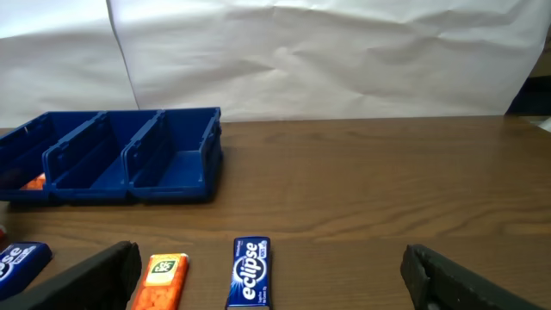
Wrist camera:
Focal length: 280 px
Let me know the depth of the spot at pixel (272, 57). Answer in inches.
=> ~21.1 in
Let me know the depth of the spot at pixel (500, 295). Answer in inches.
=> ~2.5 in
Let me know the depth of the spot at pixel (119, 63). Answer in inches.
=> ~21.3 in
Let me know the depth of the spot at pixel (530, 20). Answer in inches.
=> ~19.9 in
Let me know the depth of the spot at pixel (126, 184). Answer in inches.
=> ~13.8 in
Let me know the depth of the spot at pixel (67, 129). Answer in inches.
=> ~18.8 in
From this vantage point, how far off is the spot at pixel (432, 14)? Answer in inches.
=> ~19.7 in
